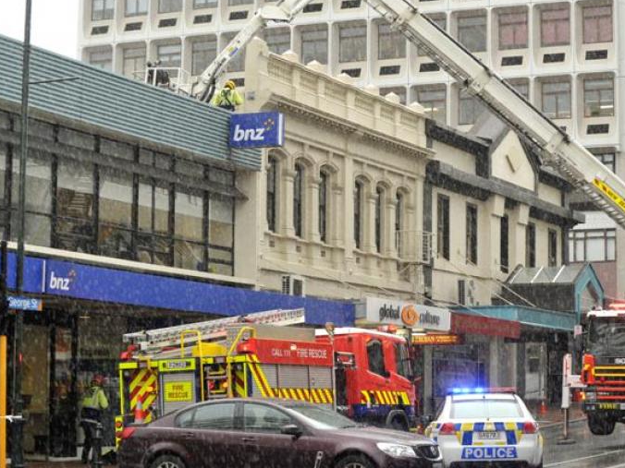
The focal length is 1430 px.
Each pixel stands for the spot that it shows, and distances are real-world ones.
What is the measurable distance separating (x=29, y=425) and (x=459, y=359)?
19861mm

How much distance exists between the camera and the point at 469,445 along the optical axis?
76.3 ft

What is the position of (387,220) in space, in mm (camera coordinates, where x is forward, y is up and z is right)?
(42928, 416, 2258)

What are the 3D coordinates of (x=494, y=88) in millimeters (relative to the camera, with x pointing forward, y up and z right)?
(37439, 3827, 4759)

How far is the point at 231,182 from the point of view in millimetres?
35888

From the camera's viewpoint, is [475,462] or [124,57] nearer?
[475,462]

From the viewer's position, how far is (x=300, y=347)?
2625 cm

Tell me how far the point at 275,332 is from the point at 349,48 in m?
51.6

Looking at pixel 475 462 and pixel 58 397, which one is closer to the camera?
pixel 475 462

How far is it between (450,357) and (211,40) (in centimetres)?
3551

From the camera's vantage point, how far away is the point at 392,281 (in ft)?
140

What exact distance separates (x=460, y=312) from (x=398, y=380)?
39.2 ft

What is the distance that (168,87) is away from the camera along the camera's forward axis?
37.7 m

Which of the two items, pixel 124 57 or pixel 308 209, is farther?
pixel 124 57

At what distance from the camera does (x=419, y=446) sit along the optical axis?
20089 millimetres

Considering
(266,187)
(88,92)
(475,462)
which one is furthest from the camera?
(266,187)

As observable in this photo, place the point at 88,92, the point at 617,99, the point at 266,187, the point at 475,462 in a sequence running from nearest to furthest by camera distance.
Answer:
the point at 475,462 → the point at 88,92 → the point at 266,187 → the point at 617,99

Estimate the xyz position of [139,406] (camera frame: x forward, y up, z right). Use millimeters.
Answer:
(25614, -3077, -3084)

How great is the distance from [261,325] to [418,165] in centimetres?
2007

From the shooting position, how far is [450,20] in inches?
2885

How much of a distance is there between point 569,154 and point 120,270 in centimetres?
1303

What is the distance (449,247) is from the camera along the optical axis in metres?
46.8

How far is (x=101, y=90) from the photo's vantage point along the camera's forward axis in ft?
101
